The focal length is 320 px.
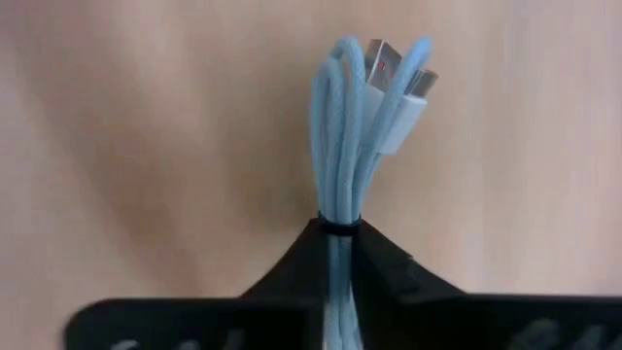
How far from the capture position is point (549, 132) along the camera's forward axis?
0.148m

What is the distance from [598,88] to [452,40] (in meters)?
0.083

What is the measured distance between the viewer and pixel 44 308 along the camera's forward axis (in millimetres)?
120

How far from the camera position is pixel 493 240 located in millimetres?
158

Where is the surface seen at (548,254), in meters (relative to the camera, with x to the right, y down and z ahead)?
(0.130, 0.042, 0.169)

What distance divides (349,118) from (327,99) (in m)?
0.012

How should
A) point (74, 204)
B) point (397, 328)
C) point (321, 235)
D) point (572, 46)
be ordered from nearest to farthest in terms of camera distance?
point (397, 328) → point (321, 235) → point (74, 204) → point (572, 46)

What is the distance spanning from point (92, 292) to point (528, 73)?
0.204 meters

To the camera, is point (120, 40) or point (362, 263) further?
point (120, 40)

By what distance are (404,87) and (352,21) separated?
0.040 metres

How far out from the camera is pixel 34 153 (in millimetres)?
105

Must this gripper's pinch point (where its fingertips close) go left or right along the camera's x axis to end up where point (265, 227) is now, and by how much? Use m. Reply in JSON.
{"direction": "left", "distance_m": 0.029}

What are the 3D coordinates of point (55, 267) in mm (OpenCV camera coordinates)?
(-95, 34, 117)

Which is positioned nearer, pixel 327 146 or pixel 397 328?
pixel 397 328

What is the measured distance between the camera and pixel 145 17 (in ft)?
0.334

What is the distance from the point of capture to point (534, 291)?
0.175 meters

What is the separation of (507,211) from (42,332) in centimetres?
21.1

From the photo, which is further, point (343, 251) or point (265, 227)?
point (265, 227)

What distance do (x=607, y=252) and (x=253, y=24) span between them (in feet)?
0.737

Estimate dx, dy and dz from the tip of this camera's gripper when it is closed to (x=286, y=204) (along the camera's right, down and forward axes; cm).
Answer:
(-2.0, -0.7, 2.0)

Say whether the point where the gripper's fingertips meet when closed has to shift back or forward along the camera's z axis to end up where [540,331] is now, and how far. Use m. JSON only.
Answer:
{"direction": "back", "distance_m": 0.074}

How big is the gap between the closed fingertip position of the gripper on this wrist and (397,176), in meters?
0.044

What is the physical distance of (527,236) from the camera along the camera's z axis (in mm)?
163

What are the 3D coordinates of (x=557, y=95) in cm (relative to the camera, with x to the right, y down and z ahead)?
(11.5, -3.7, 14.4)

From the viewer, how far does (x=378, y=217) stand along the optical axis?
14.1 centimetres

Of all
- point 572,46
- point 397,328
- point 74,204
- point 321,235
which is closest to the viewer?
point 397,328

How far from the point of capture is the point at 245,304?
34mm
